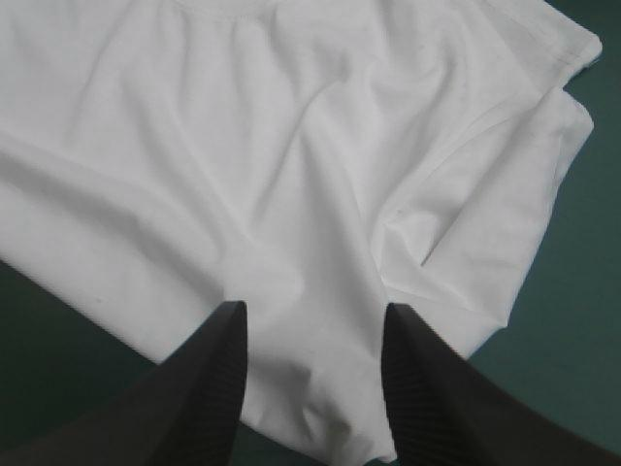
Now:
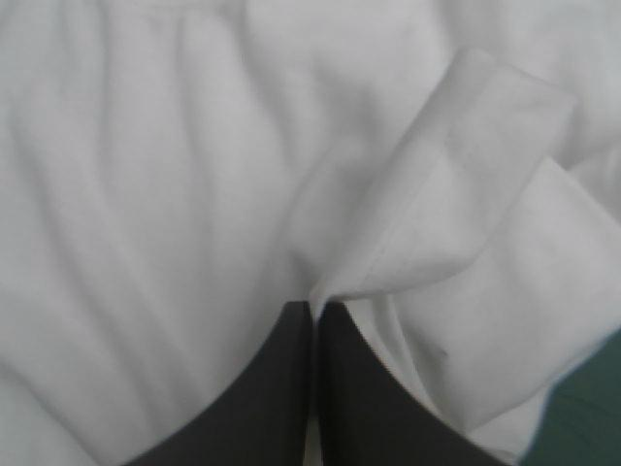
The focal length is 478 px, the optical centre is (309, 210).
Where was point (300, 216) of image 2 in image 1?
[305, 122]
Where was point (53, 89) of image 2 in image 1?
[153, 59]
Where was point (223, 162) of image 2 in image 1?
[259, 95]
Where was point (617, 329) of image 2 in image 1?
[479, 165]
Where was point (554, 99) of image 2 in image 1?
[440, 56]
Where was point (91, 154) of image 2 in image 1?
[177, 93]
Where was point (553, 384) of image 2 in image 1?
[448, 198]
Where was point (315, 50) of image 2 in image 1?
[313, 37]
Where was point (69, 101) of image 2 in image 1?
[163, 65]
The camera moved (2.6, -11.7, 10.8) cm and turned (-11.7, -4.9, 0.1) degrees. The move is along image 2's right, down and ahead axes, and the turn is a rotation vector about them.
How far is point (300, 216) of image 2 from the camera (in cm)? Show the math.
In image 1: (305, 122)
Lens distortion: small
Corrected for the turn = (305, 122) rotated by (11.7, 4.9, -0.1) degrees = (347, 15)
Disparity in y = 15 - 216 = -201 px
Pixels from centre = 15 - 210 = -195 px
Depth = (focal length * move down - pixels from centre * move ahead) / disparity = (478 * (-11.7) - (-195) * 10.8) / (-201) = (-5592.6 - (-2106)) / (-201) = -3486.6 / (-201) = 17.3 cm
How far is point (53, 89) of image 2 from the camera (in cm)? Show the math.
In image 1: (153, 59)
Lens distortion: small
Corrected for the turn = (153, 59) rotated by (11.7, 4.9, -0.1) degrees = (185, -52)
Disparity in y = -52 - 89 = -141 px
Pixels from centre = -52 - 210 = -262 px
Depth = (focal length * move down - pixels from centre * move ahead) / disparity = (478 * (-11.7) - (-262) * 10.8) / (-141) = (-5592.6 - (-2829.6)) / (-141) = -2763 / (-141) = 19.6 cm
